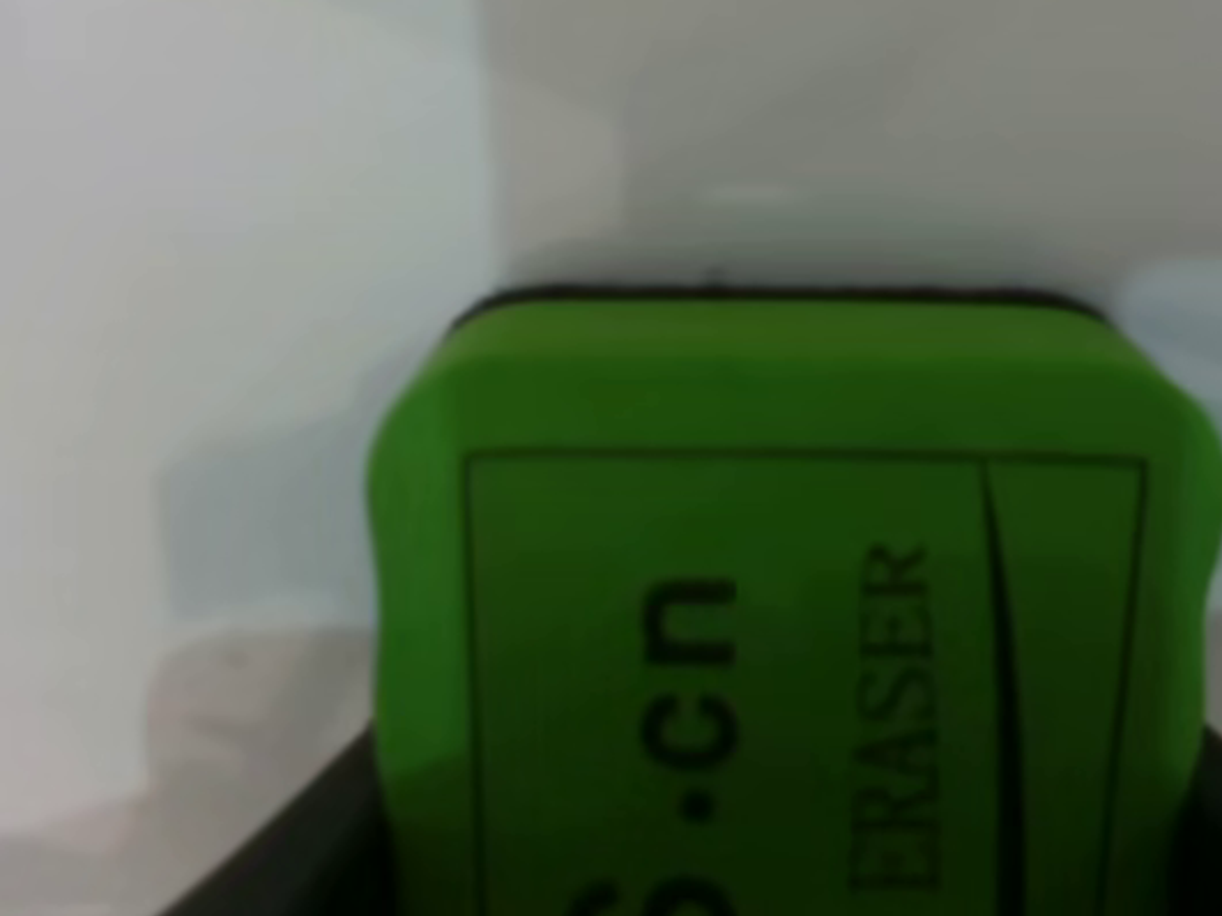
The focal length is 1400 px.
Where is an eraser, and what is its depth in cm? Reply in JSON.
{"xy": [795, 631], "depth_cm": 9.5}
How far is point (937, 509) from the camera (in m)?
0.093
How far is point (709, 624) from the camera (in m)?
0.094
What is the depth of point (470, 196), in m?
0.100
